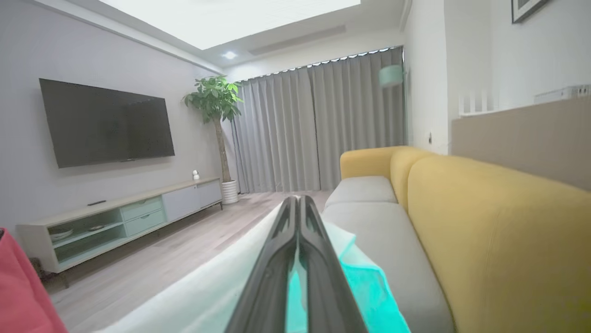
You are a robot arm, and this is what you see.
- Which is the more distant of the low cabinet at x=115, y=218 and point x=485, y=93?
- I'd go with the low cabinet at x=115, y=218.
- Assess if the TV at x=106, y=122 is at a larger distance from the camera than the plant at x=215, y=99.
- no
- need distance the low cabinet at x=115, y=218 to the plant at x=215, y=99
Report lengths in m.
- I'd say 2.15 meters.
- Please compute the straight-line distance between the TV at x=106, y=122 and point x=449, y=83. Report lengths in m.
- They're about 3.01 meters apart.
